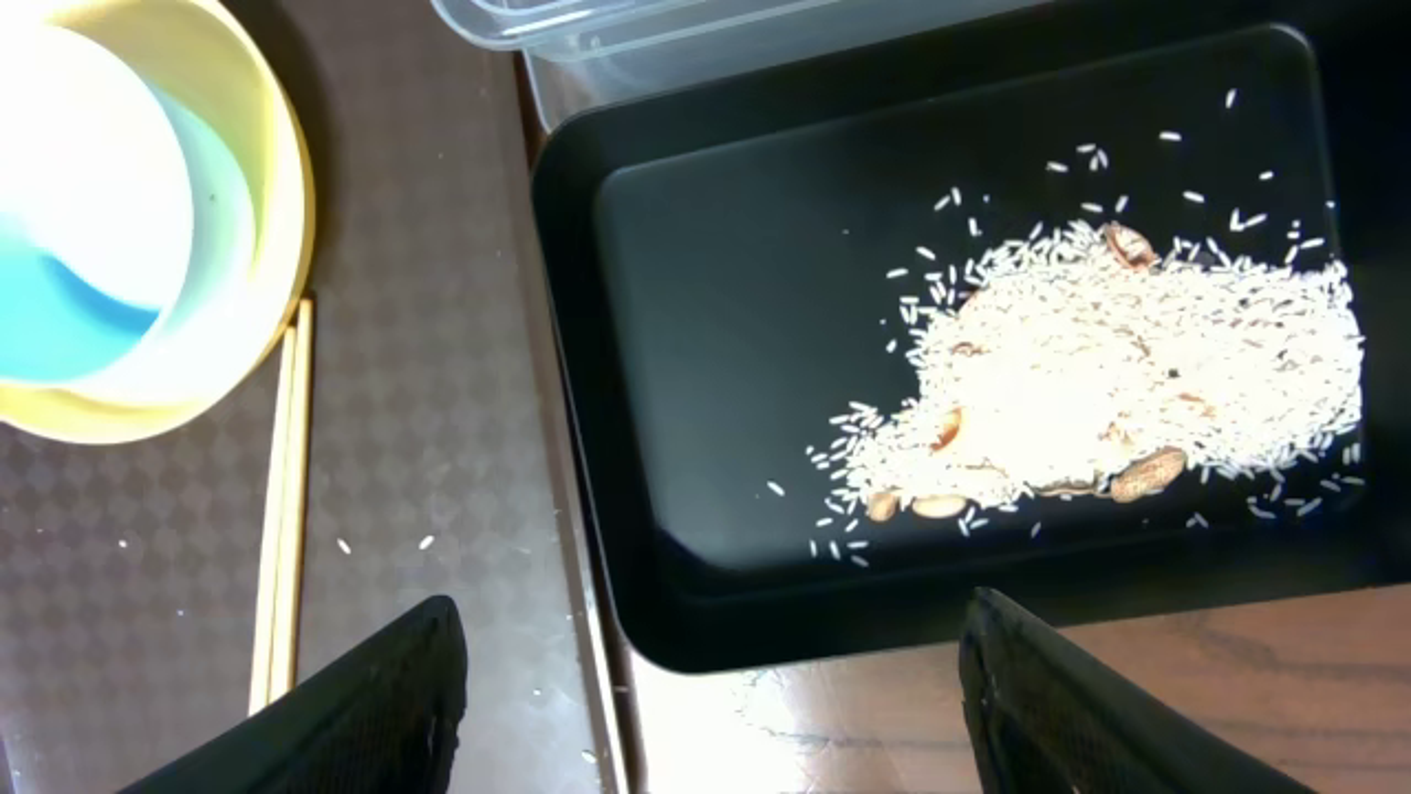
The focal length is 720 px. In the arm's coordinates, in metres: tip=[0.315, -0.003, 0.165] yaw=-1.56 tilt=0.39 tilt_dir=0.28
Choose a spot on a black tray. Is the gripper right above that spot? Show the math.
Black tray: pixel (737, 195)
Spot straight below the gripper: (751, 462)
Gap right in the image ≈ -0.006 m
Gap up in the image ≈ 0.098 m
Image right, in the arm's axes = (cos(yaw), sin(yaw)) = (cos(-1.56), sin(-1.56)) = (0.011, -1.000)
Image up, in the arm's axes = (-sin(yaw), cos(yaw)) = (1.000, 0.011)
Move = gap right * image right + gap up * image up = -0.006 * (0.011, -1.000) + 0.098 * (1.000, 0.011) = (0.098, 0.007) m
Goal = tip + move = (0.315, -0.003) + (0.098, 0.007) = (0.413, 0.004) m
Length of the move = sqrt(0.098^2 + 0.007^2) = 0.098 m
Lined up (within 0.02 m)? 0.098 >= 0.02, so no
